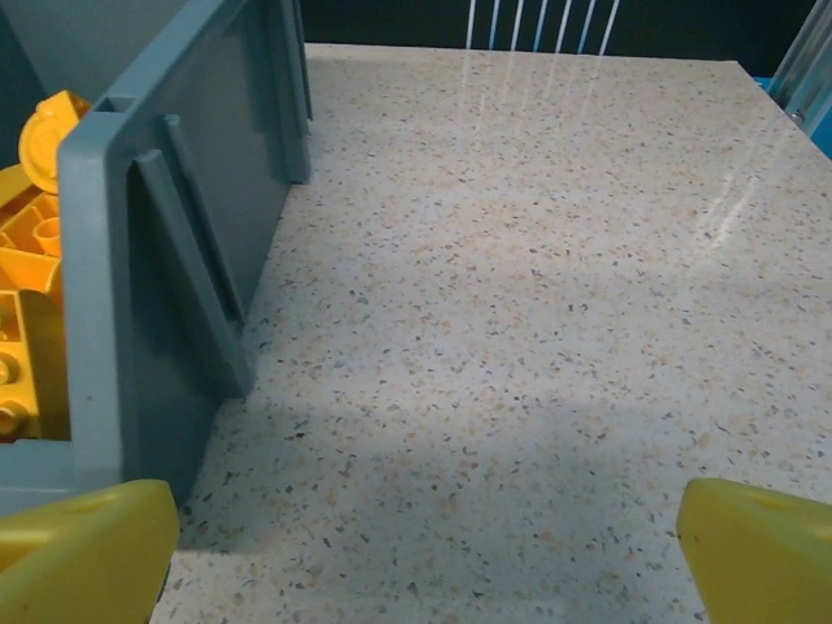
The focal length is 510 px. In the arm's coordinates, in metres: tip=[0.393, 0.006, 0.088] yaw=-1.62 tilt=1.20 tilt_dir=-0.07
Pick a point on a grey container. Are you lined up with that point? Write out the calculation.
Grey container: at (177, 169)
Spot straight below the gripper: (410, 609)
Offset right in the image ≈ -0.062 m
Offset up in the image ≈ 0.073 m
Image right, in the arm's axes = (cos(yaw), sin(yaw)) = (cos(-1.62), sin(-1.62)) = (-0.049, -0.999)
Image up, in the arm's axes = (-sin(yaw), cos(yaw)) = (0.999, -0.049)
Move = offset right × image right + offset up × image up = -0.062 × (-0.049, -0.999) + 0.073 × (0.999, -0.049) = (0.076, 0.058) m
Goal = tip + move = (0.393, 0.006) + (0.076, 0.058) = (0.469, 0.064) m
Length of the move = √(0.076² + 0.058²) = 0.096 m
Lined up (within 0.02 m)? 0.096 ≥ 0.02, so no
